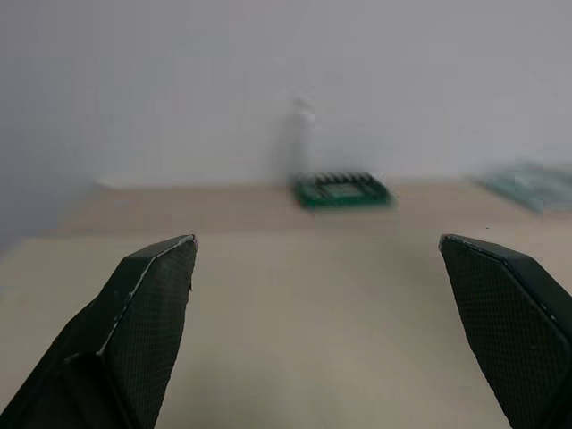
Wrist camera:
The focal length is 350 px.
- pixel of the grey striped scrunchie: not in view
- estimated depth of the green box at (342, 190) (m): 0.599
